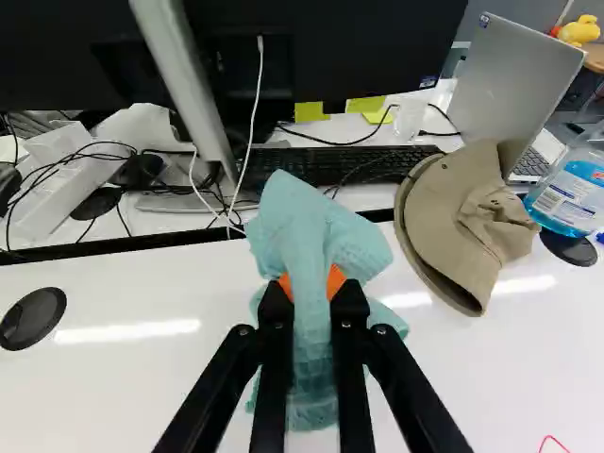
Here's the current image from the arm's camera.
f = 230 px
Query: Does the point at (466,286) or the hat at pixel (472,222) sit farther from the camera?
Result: hat at pixel (472,222)
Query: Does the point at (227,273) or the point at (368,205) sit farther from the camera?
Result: point at (368,205)
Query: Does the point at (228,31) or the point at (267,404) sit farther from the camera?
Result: point at (228,31)
